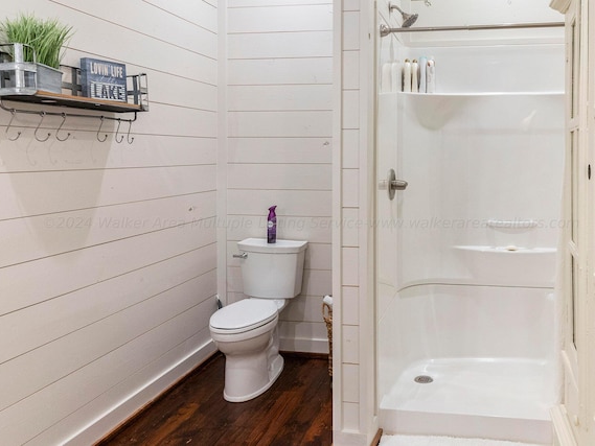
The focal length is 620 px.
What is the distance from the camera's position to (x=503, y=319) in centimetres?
328

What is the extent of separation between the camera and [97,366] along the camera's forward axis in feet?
8.56

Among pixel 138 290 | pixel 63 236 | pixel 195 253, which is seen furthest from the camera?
pixel 195 253

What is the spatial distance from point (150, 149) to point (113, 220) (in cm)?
45

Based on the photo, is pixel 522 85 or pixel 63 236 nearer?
pixel 63 236

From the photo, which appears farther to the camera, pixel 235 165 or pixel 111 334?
pixel 235 165

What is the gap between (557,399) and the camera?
7.43 ft

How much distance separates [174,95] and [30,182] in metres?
1.14

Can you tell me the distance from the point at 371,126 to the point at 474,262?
1269 mm

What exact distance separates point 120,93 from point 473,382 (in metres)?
2.09

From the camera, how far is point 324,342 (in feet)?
12.2

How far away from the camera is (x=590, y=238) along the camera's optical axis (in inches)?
56.2

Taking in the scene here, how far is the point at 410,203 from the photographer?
327 centimetres

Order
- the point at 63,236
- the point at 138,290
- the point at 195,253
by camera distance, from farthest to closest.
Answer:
the point at 195,253, the point at 138,290, the point at 63,236

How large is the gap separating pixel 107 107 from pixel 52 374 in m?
1.06

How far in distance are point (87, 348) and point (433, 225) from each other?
188 cm

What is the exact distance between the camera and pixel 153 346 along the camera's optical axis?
120 inches

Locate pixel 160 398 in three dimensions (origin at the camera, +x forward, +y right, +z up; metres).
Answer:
(3.08, -0.68, -0.87)

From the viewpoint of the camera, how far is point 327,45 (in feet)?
11.6

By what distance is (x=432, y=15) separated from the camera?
3452 millimetres

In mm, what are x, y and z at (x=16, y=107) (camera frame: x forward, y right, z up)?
(2126, -955, 394)

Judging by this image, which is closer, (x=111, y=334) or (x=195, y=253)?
(x=111, y=334)

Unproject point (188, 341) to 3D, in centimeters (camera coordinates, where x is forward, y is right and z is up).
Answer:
(343, -60, -65)
